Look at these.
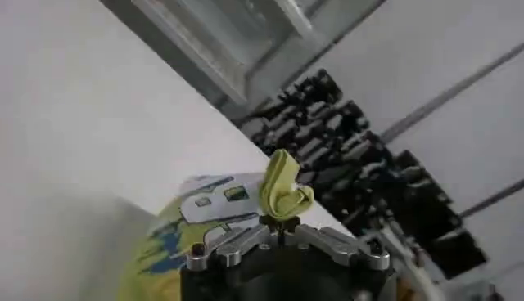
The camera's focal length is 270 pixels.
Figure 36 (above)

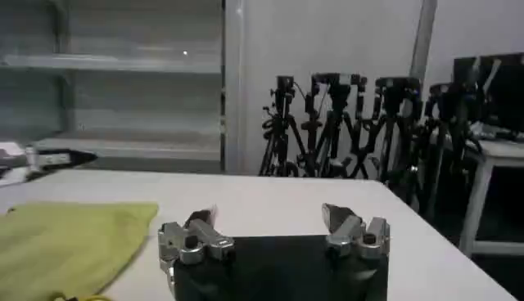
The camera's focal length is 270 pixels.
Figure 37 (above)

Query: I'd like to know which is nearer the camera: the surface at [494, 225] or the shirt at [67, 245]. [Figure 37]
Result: Pretty sure it's the shirt at [67, 245].
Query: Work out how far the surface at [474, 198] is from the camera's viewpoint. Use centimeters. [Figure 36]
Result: Its depth is about 236.9 cm.
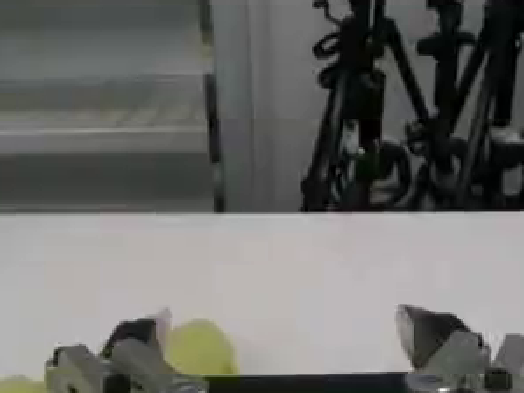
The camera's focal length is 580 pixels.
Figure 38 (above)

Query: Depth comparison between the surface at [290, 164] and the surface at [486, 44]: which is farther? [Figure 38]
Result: The surface at [290, 164], I'd say.
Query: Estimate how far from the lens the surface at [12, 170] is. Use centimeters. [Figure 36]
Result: About 21.2 cm from the camera.
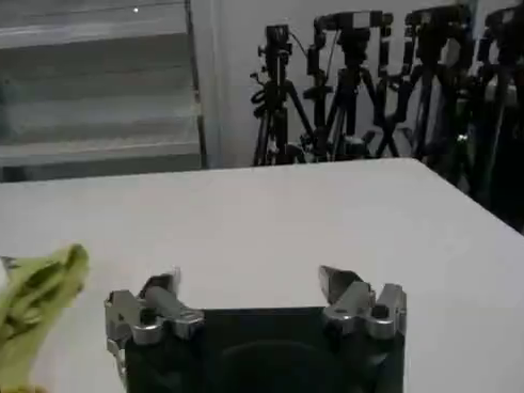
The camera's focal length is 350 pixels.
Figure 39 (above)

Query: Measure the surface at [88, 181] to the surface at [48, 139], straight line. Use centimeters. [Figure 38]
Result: approx 40.0 cm
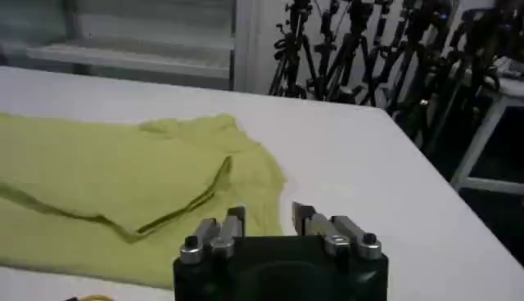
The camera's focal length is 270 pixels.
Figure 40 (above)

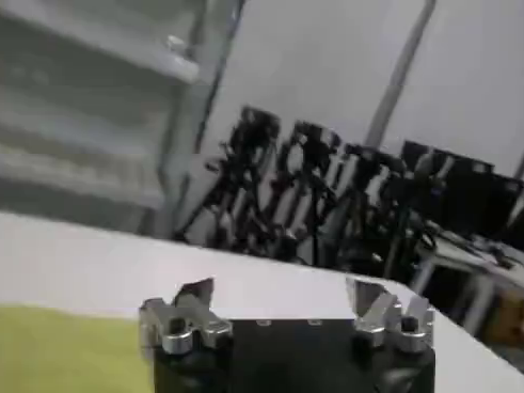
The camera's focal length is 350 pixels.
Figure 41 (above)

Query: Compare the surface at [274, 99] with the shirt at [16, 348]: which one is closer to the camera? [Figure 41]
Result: That would be the shirt at [16, 348].
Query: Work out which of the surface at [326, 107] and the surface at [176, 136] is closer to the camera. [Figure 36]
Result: The nearer one is the surface at [176, 136].
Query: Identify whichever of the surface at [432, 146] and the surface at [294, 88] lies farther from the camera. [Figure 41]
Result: The farther one is the surface at [432, 146].
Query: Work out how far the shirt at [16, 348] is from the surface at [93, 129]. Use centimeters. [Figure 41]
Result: Approximately 107.5 cm.
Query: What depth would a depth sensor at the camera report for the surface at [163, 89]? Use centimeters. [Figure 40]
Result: The surface at [163, 89] sits about 69.7 cm away.
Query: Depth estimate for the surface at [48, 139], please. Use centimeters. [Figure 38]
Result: 98.0 cm.
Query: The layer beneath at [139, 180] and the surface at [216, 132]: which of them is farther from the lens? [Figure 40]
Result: I'd go with the surface at [216, 132].
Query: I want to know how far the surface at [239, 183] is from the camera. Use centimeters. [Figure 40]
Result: Somewhere near 38.5 cm.
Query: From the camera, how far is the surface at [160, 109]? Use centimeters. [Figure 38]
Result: It's roughly 108.5 cm from the lens.
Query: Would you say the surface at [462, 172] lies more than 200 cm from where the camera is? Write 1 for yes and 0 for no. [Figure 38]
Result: 0
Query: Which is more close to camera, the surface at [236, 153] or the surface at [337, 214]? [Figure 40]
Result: The closer one is the surface at [337, 214].
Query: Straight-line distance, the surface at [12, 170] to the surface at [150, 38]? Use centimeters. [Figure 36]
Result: Best guess: 119.6 cm.
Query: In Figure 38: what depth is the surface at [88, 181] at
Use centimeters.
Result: It's roughly 137.2 cm from the lens.
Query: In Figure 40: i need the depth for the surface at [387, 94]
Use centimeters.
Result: Close to 142.6 cm.
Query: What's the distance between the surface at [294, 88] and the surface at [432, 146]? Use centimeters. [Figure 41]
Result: I'd say 97.6 cm.
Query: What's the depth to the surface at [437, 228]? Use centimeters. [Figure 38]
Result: 48.4 cm.
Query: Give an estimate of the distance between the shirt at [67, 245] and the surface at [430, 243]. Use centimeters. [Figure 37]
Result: My estimate is 55.6 cm.
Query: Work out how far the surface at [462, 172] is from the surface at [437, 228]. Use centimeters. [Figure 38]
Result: The distance is about 61.2 cm.
